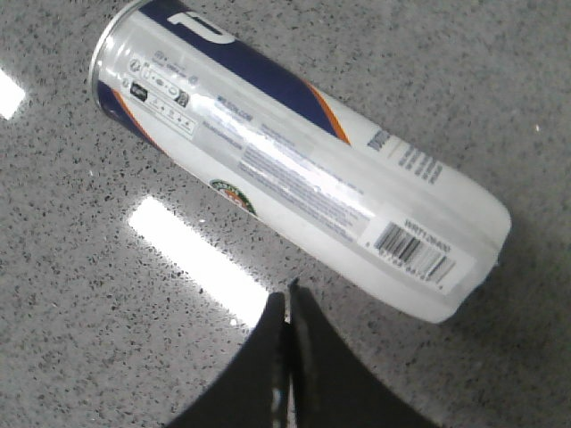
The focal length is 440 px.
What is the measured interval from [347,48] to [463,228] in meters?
0.14

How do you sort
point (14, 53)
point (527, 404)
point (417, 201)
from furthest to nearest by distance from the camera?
point (14, 53) > point (527, 404) > point (417, 201)

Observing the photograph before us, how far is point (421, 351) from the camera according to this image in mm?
247

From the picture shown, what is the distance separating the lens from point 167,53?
0.667ft

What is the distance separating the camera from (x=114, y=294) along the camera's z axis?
27.3cm

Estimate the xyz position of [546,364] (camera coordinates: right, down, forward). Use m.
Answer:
(0.142, 0.086, 0.238)

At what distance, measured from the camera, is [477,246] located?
0.591ft

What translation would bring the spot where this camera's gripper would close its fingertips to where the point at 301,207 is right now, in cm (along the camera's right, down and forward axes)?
(0.5, -3.0, 7.9)

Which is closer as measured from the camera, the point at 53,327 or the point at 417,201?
the point at 417,201

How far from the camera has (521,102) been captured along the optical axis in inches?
10.10

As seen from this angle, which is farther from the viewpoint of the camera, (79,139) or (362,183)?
(79,139)

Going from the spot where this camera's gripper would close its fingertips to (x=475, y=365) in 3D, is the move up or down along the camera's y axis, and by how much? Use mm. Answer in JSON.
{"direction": "down", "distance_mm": 57}

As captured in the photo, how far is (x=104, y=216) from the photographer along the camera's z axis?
0.28 meters

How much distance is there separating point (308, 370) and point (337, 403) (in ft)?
0.04

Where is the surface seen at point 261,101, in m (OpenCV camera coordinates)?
(-0.009, -0.046, 0.196)

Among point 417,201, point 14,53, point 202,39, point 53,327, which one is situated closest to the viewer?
point 417,201

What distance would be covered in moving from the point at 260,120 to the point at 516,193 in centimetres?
15.6

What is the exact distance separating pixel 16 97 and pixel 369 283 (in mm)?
263

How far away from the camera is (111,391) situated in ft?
0.88

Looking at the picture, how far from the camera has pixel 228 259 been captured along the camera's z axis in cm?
26.7

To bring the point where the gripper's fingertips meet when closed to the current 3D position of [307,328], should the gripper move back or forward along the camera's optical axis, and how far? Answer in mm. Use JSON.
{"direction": "back", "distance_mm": 25}

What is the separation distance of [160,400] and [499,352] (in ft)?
0.64

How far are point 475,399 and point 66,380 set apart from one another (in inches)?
9.40

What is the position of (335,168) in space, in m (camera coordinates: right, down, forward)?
(0.023, -0.015, 0.190)

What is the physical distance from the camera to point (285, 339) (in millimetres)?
93

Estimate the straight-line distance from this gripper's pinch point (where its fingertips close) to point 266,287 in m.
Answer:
0.15

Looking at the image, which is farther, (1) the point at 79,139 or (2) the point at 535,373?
(1) the point at 79,139
